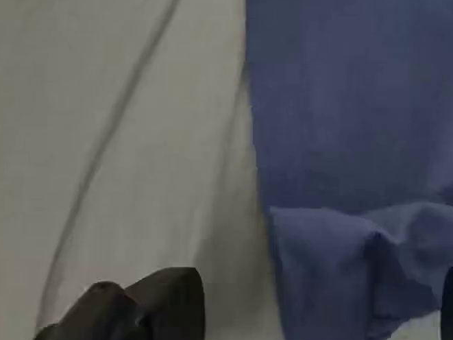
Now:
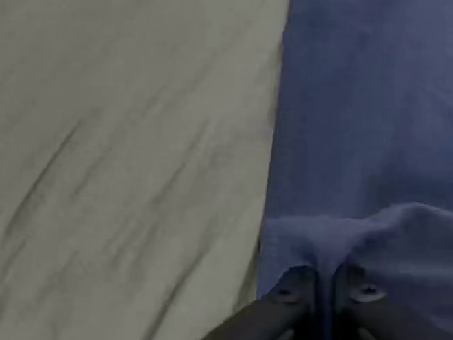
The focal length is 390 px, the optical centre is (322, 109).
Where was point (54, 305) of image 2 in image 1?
[35, 29]
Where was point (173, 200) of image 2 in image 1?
out of view
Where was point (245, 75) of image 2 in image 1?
out of view
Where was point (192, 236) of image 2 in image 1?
out of view
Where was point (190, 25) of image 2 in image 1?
out of view
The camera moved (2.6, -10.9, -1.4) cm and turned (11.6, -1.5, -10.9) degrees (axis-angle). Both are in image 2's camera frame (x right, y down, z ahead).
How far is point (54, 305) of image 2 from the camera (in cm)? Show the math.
In image 1: (35, 29)
Lens distortion: too large to triangulate
Estimated depth ≈ 13.1 cm
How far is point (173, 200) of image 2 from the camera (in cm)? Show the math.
In image 1: out of view, so can't triangulate
Estimated depth ≈ 17.0 cm
